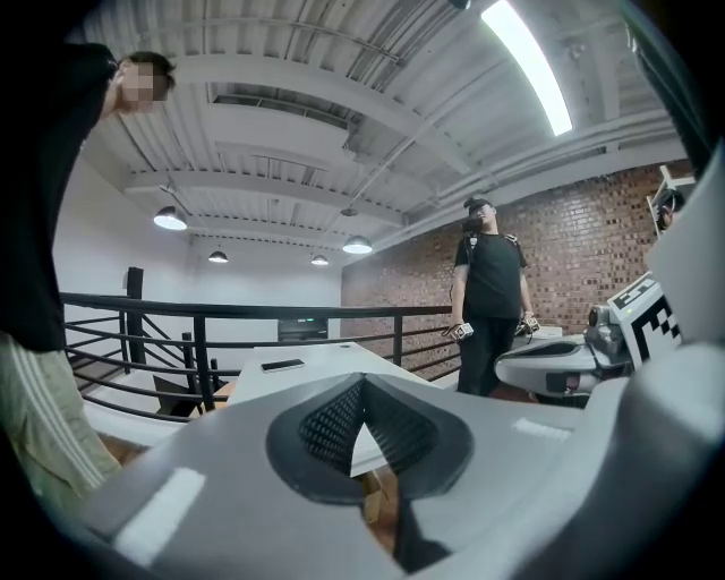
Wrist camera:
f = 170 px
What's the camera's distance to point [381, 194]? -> 2.93 m
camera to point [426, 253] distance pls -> 3.13 m
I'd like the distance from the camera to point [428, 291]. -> 3.06 m
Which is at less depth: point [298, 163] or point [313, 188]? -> Point [298, 163]
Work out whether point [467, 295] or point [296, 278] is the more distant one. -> Point [296, 278]
